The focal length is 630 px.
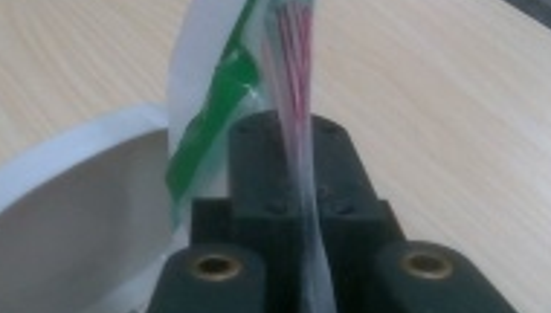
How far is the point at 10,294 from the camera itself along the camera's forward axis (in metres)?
0.156

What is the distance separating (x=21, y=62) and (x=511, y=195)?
0.322 metres

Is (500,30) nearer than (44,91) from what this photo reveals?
No

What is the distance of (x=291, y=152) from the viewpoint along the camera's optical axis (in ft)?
0.313

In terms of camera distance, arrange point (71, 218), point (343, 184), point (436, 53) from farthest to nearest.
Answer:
1. point (436, 53)
2. point (71, 218)
3. point (343, 184)

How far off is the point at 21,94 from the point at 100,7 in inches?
3.97

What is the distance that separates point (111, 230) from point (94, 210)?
0.046 ft

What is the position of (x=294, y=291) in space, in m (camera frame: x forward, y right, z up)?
(0.083, 0.002, -0.017)

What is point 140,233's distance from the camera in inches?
7.28

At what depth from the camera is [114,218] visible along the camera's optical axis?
0.561ft

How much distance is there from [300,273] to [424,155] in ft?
1.087

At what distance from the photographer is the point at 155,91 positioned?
40.7 centimetres

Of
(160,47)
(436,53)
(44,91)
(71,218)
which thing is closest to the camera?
(71,218)

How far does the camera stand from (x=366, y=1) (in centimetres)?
49.9

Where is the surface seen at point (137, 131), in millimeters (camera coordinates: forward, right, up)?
(151, -34, 6)

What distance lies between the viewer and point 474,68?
1.520 feet

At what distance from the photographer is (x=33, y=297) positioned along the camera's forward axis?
0.165 metres

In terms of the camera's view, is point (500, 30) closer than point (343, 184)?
No

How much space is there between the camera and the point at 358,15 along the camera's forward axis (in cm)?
48.5

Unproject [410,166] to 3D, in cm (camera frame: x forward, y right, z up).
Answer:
(39.5, 8.1, -0.6)

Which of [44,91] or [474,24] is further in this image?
[474,24]

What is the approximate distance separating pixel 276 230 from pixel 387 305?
0.019 metres

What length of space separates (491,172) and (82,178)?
30.9 cm
